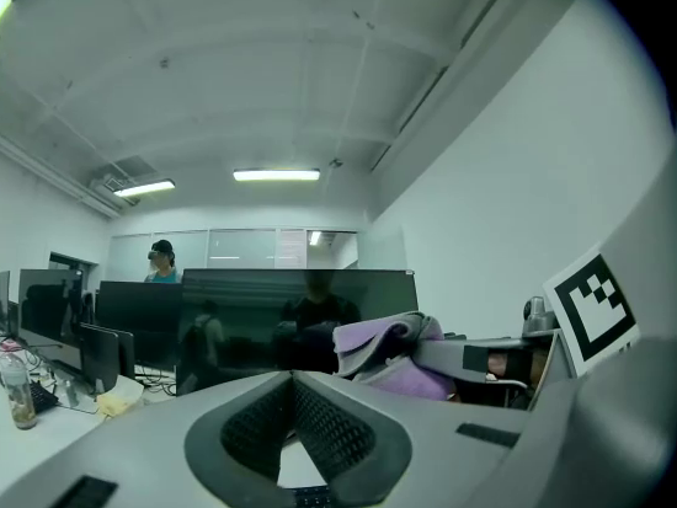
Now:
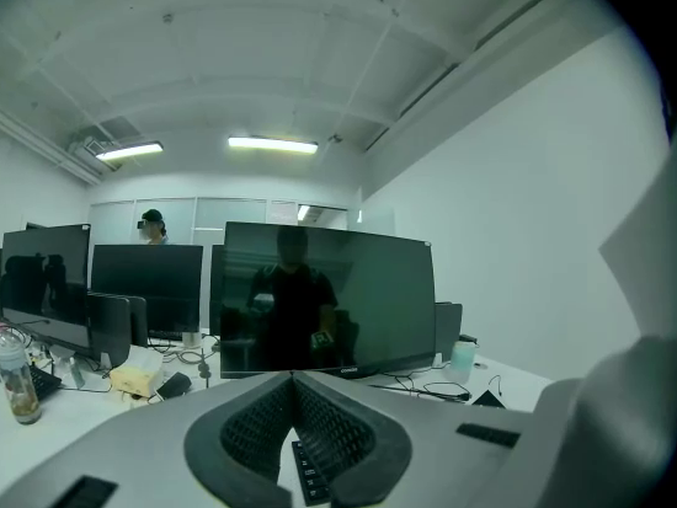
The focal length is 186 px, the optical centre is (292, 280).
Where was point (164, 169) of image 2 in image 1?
[178, 203]
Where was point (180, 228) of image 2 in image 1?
[194, 257]
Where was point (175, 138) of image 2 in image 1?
[186, 174]
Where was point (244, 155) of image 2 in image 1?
[251, 186]
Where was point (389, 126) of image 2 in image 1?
[390, 143]
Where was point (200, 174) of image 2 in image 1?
[211, 207]
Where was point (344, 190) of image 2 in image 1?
[351, 213]
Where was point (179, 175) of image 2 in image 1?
[191, 208]
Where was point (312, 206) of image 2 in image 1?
[322, 231]
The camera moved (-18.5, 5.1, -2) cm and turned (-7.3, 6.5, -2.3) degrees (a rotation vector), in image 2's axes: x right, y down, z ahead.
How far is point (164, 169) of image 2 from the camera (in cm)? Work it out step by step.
In image 1: (178, 203)
Lens distortion: too large to triangulate
Depth ≈ 285.6 cm
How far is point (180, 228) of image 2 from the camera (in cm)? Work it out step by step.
In image 1: (194, 257)
Lens distortion: too large to triangulate
Depth ≈ 302.0 cm
